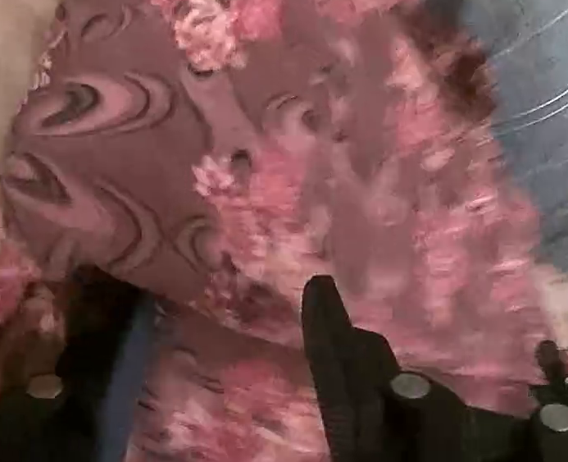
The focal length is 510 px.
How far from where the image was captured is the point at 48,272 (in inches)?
4.12

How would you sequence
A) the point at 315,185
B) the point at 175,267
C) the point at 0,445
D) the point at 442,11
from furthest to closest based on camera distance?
the point at 442,11
the point at 315,185
the point at 175,267
the point at 0,445

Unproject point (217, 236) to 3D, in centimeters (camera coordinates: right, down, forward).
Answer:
(-1.8, 0.2, 13.7)

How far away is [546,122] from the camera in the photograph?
0.389 metres

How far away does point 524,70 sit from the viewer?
1.132 ft

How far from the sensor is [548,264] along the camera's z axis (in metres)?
0.581

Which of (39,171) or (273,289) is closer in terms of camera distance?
(39,171)

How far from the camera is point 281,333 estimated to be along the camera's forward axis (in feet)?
0.526

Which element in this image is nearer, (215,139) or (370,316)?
(215,139)

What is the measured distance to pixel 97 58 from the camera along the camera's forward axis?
113 millimetres

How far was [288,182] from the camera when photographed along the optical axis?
162 mm

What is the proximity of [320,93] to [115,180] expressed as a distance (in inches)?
3.79

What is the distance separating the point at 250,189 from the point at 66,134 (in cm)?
5.8

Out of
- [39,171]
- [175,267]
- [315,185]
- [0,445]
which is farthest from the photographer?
[315,185]

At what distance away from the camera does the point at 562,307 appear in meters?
0.586

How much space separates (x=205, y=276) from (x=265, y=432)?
0.188 feet

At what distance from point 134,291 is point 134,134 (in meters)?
0.039

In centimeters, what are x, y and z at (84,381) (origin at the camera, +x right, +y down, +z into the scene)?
(-3.3, 2.7, 7.9)

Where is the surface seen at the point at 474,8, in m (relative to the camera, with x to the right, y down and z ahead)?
(0.133, -0.145, 0.301)

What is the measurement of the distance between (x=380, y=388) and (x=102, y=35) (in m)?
0.104

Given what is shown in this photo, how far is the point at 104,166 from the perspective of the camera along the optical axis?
0.369 ft

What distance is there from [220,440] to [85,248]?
7.2 centimetres

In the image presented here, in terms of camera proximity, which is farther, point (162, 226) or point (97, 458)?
point (162, 226)
